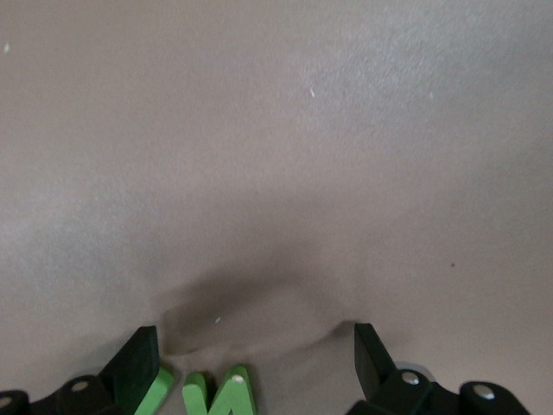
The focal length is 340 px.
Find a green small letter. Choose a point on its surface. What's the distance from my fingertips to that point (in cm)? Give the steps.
Where the fingertips would meet: at (256, 330), depth ≈ 16.4 cm
Green small letter: at (233, 398), depth ≈ 15.0 cm
Ahead = object depth − fingertip depth = 15.0 − 16.4 = -1.4 cm
Right of the fingertips ≈ -0.9 cm
Down from the fingertips ≈ 2.6 cm
Total distance = √(ahead² + right² + down²) = √((-1.4)² + (-0.9)² + 2.6²) = 3.1 cm
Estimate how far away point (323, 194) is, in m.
0.144
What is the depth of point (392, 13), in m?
0.134
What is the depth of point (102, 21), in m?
0.135
